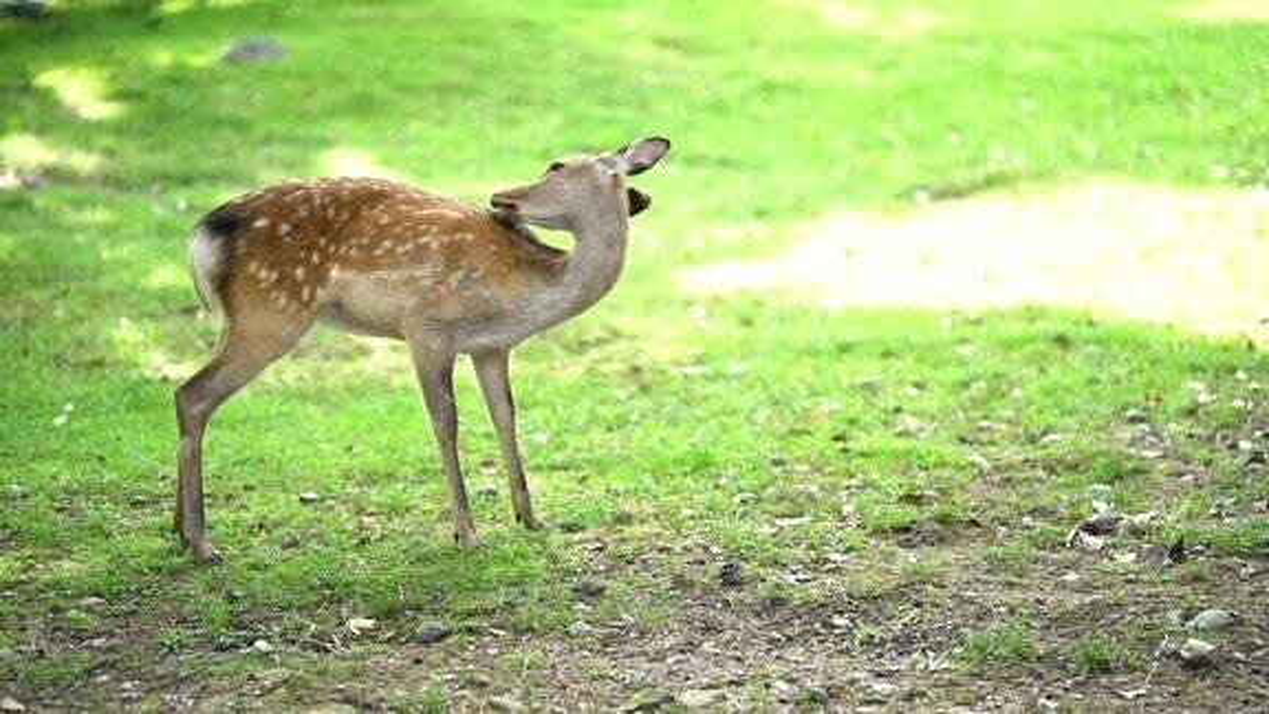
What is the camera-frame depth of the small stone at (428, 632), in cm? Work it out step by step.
Edges: (411, 638), (450, 628)
Actual span across the view ≈ 17.0 cm
Span in pixels = sqrt((450 - 411)^2 + (638 - 628)^2) = 40 px
Focal length ≈ 3590 px
Distance from the camera = focal length * actual span / span in pixels = 3590 * 17.0 / 40 = 1525.8 cm
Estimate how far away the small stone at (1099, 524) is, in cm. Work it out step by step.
Edges: (1078, 525), (1121, 520)
Actual span across the view ≈ 21.2 cm
Span in pixels = sqrt((1121 - 1078)^2 + (525 - 520)^2) = 43 px
Distance from the camera = focal length * actual span / span in pixels = 3590 * 21.2 / 43 = 1770.0 cm
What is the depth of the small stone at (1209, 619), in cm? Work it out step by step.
Edges: (1186, 621), (1233, 617)
Actual span across the view ≈ 19.4 cm
Span in pixels = sqrt((1233 - 1186)^2 + (621 - 617)^2) = 47 px
Distance from the camera = focal length * actual span / span in pixels = 3590 * 19.4 / 47 = 1481.8 cm
